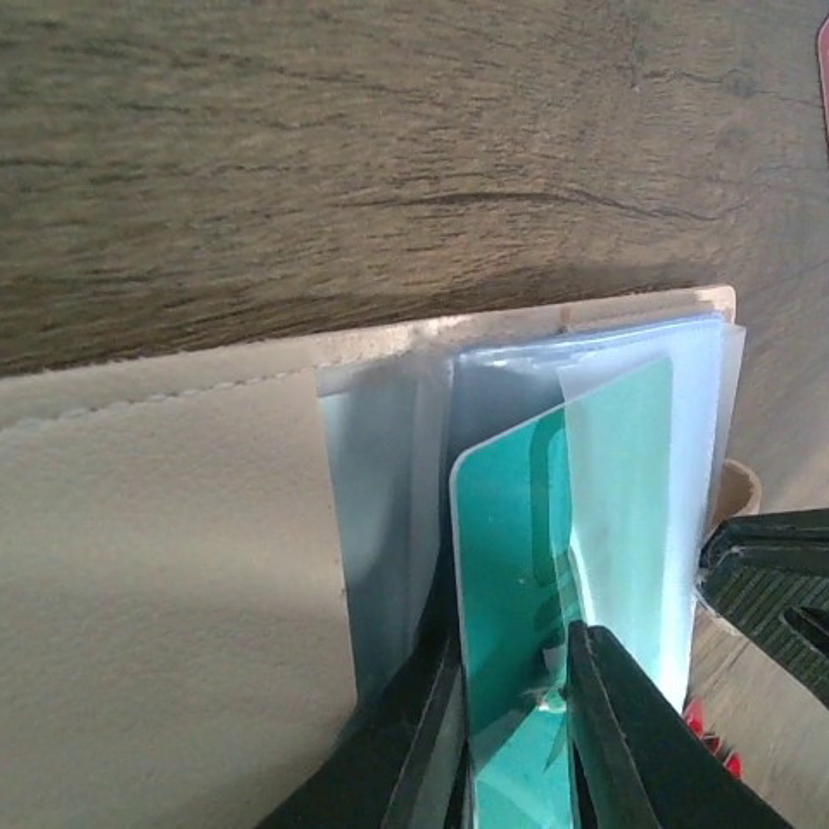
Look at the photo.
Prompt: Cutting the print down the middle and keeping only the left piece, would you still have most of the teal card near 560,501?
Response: No

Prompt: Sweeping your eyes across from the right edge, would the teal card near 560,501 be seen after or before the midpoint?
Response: Before

